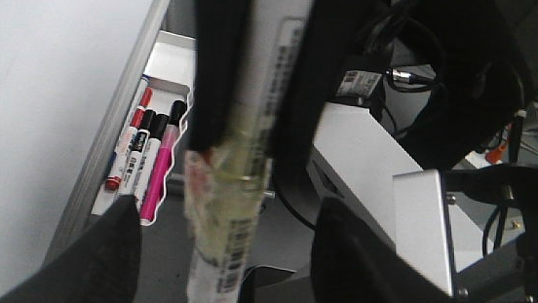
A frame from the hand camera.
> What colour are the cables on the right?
Black
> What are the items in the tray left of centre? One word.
Markers
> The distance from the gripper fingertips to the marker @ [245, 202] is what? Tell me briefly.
It's 0.011 metres.
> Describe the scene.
A white tray holding several markers sits beside a pale, smooth surface on the left. Dark gripper parts and a blurry, pale patterned strip fill the middle of the view. On the right are white, box-like objects and dark cables.
